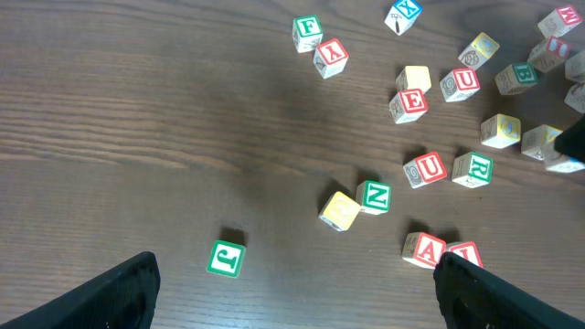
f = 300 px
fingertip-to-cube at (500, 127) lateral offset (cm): right 25
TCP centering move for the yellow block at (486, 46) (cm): right 25 and up 4
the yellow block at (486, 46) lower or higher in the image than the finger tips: higher
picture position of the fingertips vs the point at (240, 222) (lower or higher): lower
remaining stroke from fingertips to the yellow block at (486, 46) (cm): 34
